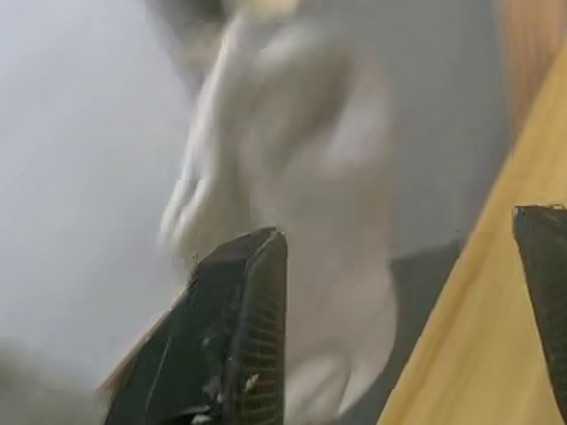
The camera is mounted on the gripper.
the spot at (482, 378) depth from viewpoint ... 27.7 centimetres
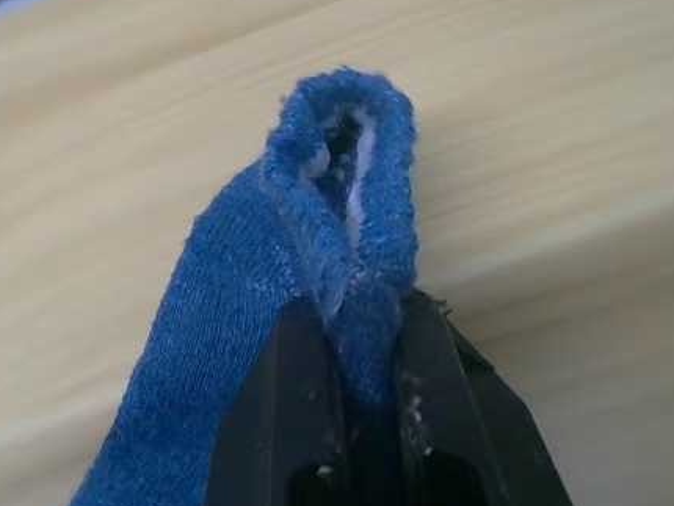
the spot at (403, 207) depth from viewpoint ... 9.9 centimetres
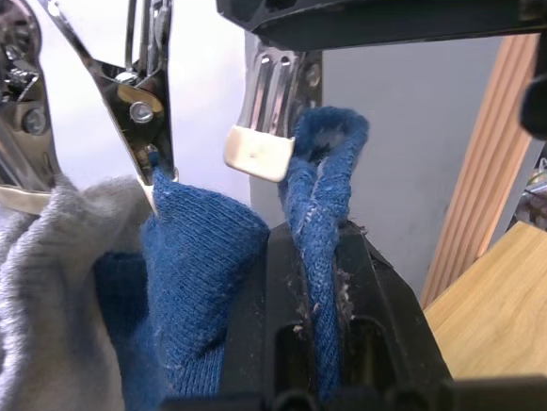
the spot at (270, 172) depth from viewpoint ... 10.7 centimetres
